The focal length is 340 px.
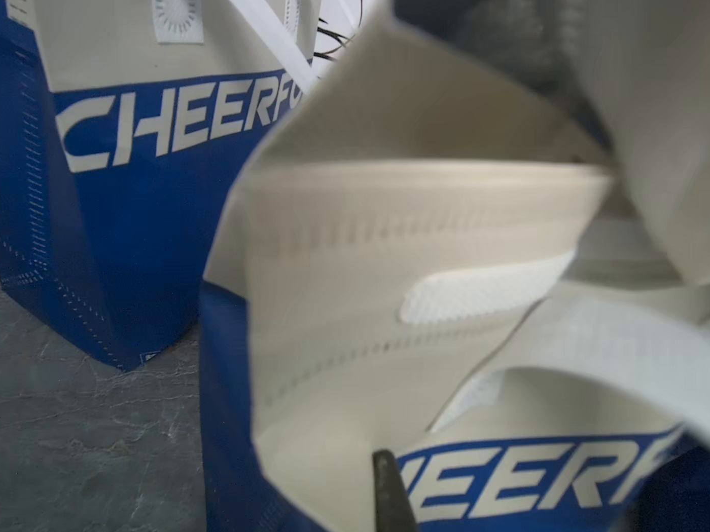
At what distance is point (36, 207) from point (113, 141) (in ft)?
0.270

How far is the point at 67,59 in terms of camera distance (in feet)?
0.413

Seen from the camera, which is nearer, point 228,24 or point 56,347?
point 228,24

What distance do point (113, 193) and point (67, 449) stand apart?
0.158 metres

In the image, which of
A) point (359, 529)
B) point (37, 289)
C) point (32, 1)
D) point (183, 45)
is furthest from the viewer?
point (37, 289)

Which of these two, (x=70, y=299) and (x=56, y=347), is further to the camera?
(x=56, y=347)

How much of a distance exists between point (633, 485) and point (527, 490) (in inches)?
1.61

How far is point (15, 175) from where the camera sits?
7.33 inches

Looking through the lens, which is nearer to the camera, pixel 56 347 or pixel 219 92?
pixel 219 92

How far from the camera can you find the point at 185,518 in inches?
8.08

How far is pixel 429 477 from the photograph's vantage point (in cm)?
9.7

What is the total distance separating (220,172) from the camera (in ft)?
0.701

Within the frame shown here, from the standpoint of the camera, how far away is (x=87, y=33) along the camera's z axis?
0.127 meters

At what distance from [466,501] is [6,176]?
0.260 meters

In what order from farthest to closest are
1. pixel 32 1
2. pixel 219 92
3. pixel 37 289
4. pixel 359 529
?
pixel 37 289 > pixel 219 92 > pixel 32 1 > pixel 359 529

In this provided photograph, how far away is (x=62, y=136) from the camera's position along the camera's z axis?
5.33 inches

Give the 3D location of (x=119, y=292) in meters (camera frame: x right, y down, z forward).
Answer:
(-0.132, 0.014, 0.198)

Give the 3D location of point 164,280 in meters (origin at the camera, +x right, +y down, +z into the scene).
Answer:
(-0.118, 0.009, 0.219)

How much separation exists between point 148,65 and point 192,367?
19.8 cm

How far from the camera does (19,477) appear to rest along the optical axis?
0.647ft

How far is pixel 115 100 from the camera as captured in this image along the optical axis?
14.5cm

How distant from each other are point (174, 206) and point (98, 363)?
14.0 cm

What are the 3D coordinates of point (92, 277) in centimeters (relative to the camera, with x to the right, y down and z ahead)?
(-13.8, 0.6, 18.7)
